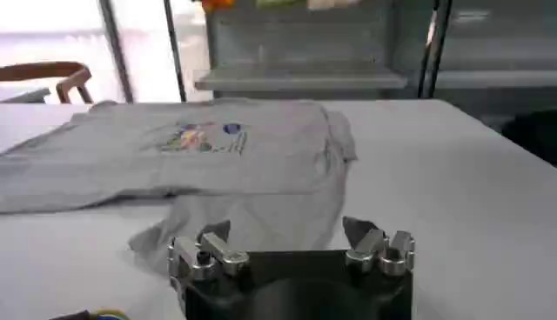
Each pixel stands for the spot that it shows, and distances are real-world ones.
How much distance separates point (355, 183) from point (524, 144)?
1427 millimetres

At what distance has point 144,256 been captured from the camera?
0.860 ft

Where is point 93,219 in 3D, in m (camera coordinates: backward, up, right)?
(-0.318, -0.060, -0.210)

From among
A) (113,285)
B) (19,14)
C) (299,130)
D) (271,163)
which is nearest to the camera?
(113,285)

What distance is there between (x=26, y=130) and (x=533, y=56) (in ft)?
6.678

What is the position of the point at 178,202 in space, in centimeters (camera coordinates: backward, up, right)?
(-32.7, -4.1, -11.7)

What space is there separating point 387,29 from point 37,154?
147.8 centimetres

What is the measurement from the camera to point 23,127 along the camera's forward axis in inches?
23.75

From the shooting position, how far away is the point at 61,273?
251 millimetres

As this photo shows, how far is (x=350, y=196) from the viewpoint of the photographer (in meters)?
0.346

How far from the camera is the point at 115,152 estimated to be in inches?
18.60

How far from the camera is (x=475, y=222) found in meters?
0.295

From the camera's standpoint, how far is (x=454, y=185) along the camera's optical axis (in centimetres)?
35.8

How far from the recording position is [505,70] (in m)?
1.294

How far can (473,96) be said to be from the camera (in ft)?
5.105

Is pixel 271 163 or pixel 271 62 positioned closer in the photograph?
pixel 271 163

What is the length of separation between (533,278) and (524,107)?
1785mm

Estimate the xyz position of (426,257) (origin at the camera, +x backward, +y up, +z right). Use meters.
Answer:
(-0.255, -0.082, 0.129)

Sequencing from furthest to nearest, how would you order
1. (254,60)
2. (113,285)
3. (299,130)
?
1. (254,60)
2. (299,130)
3. (113,285)

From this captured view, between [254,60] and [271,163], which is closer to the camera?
[271,163]

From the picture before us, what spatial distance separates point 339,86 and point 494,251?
1028 mm

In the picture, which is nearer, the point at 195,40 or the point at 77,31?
the point at 195,40

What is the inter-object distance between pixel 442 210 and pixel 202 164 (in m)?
0.318
